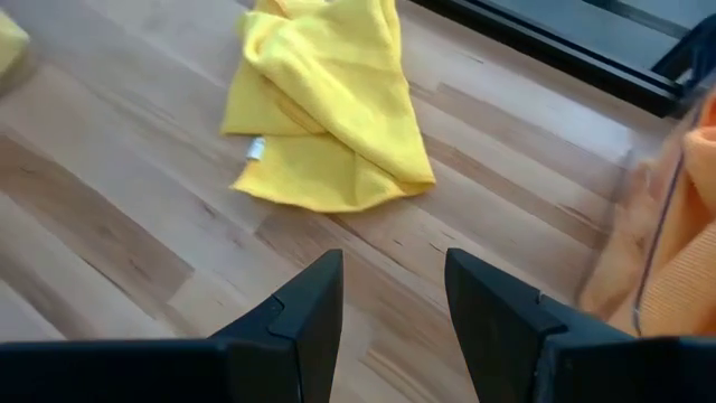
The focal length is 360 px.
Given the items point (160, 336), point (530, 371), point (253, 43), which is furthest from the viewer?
point (253, 43)

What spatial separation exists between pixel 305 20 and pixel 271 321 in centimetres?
30.9

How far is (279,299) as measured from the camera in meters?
0.072

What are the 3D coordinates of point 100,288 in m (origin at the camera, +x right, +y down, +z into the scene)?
(-0.198, 0.064, 0.268)

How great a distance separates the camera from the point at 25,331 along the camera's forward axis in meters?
0.258

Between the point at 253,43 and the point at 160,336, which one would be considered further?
the point at 253,43

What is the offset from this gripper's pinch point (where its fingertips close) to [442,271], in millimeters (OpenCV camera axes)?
(47, 32, 159)

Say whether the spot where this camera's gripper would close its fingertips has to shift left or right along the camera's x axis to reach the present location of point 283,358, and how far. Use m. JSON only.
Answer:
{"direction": "left", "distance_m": 0.022}

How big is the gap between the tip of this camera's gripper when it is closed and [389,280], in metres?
0.162

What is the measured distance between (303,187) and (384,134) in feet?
0.248

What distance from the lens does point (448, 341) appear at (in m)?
0.250

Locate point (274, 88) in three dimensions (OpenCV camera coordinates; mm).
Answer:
(-76, -96, 307)

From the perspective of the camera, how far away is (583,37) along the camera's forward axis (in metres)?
0.386

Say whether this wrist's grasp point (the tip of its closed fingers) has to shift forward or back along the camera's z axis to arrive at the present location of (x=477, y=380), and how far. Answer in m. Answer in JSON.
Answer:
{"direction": "back", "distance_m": 0.024}

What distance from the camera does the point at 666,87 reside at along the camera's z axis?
0.303 metres

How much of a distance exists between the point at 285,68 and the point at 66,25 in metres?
0.263

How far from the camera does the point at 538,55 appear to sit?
33.2 centimetres

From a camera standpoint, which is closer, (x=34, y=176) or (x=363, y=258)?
(x=363, y=258)

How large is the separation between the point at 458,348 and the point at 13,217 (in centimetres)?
36.1

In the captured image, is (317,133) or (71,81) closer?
(317,133)

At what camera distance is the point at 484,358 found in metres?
0.080

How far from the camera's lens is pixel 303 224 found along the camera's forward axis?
28.3cm

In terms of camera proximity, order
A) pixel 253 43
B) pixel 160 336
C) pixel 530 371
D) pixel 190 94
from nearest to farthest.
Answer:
pixel 530 371, pixel 160 336, pixel 253 43, pixel 190 94

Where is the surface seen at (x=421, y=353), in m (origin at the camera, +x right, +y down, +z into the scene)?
(0.039, 0.103, 0.249)

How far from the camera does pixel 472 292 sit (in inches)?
3.35

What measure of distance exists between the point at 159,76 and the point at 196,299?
8.43 inches

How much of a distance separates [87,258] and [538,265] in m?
0.342
